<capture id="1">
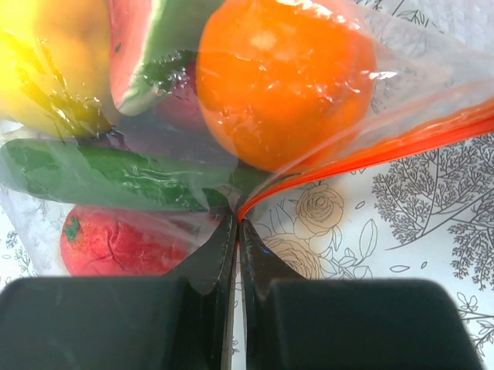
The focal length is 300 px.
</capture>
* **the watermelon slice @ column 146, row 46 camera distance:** 12.4 cm.
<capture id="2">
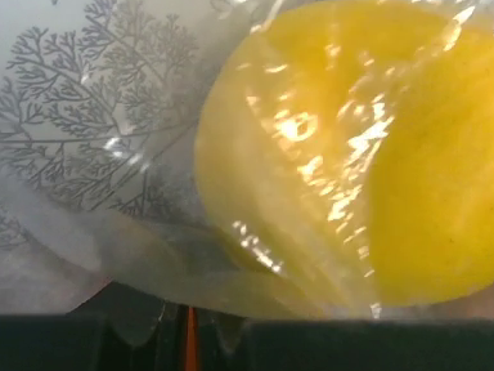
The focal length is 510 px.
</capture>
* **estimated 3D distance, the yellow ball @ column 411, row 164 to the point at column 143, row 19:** 6.6 cm.
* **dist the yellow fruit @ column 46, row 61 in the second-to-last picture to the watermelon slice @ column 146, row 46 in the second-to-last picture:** 5.1 cm.
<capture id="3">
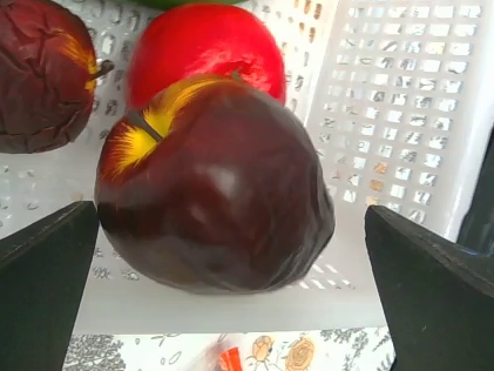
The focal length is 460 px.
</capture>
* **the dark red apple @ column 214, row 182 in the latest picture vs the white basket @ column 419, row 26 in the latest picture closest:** The dark red apple.
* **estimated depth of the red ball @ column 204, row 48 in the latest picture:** 19.0 cm.
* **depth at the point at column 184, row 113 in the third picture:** 13.6 cm.
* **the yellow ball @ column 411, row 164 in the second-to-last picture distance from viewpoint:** 10.9 cm.
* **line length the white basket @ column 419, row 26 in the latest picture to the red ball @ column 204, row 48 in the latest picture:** 14.2 cm.
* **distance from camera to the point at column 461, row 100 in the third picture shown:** 24.2 cm.
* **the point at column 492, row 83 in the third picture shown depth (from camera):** 24.2 cm.
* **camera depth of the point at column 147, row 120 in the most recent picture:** 14.8 cm.
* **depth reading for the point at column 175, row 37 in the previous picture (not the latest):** 11.8 cm.
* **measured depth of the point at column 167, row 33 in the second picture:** 11.6 cm.
